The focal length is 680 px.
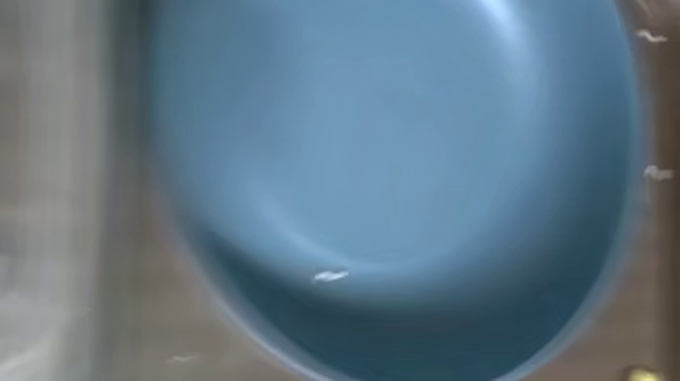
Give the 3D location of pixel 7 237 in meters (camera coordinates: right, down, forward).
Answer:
(-0.099, 0.014, 0.214)

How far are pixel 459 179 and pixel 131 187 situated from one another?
5.24 inches

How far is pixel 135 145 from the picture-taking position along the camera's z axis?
0.234 m

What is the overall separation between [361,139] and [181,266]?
0.084 meters

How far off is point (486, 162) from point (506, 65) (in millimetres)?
45

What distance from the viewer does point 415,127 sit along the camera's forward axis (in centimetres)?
28.1

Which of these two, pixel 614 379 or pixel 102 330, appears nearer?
pixel 102 330

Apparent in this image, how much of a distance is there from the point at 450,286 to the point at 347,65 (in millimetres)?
100

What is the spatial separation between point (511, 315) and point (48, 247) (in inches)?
6.53

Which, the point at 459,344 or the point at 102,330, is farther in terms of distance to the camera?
the point at 459,344

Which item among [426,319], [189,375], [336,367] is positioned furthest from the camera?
[426,319]

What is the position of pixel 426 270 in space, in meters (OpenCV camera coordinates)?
(0.036, 0.033, 0.279)

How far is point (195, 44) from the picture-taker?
0.233m

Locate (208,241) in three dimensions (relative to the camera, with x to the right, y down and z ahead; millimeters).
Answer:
(-43, 17, 229)

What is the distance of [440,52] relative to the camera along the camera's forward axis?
28.7 centimetres

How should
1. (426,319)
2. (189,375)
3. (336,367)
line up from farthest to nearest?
(426,319) > (189,375) > (336,367)

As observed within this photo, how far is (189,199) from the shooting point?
23.3cm

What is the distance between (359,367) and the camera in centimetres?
22.2

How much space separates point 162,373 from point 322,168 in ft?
0.302

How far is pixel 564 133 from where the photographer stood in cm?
28.8

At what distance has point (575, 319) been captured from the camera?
24.9cm

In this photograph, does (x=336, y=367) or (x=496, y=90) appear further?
(x=496, y=90)

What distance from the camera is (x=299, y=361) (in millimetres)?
202
